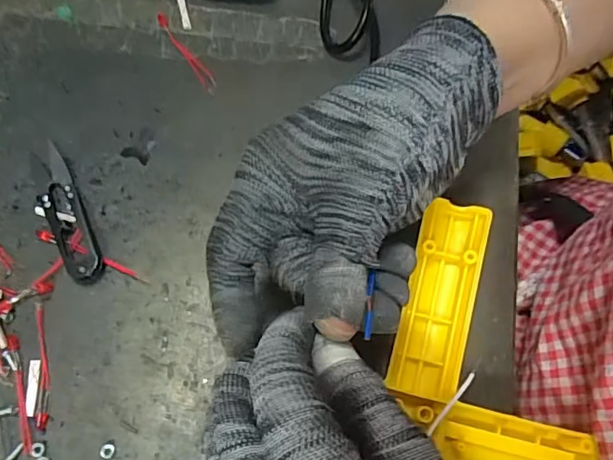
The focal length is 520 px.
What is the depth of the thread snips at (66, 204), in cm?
30.4
